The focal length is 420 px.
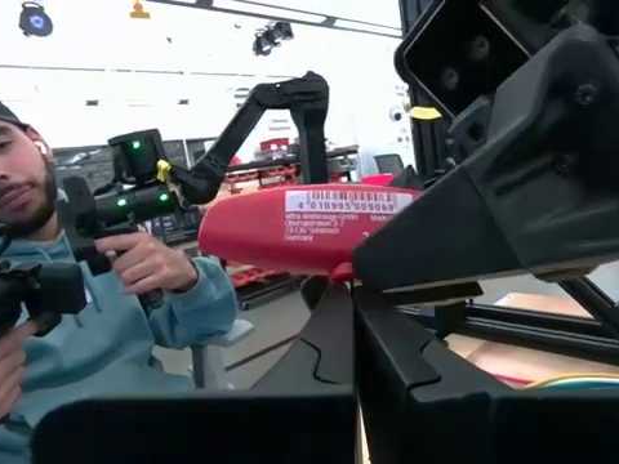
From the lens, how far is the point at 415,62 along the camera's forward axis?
177 mm

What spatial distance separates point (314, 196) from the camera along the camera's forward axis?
116 millimetres

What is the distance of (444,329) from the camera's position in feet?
1.888

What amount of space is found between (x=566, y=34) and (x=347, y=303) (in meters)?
0.085

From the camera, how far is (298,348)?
0.070 metres

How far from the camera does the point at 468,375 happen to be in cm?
6.1

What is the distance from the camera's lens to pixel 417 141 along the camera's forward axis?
1.738 ft

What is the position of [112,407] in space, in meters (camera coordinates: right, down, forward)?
(-0.016, 0.015, 0.034)

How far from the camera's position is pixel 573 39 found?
9.9 centimetres

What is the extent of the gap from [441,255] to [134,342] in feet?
2.499

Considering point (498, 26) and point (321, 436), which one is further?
point (498, 26)

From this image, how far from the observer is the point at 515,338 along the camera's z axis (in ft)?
1.719

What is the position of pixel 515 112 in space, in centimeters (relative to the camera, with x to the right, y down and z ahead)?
(5.5, -3.2, 11.1)

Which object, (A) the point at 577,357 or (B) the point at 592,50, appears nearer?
(B) the point at 592,50

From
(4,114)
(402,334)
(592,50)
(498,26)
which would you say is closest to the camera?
(402,334)

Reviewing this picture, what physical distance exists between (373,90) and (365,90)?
7.6 centimetres
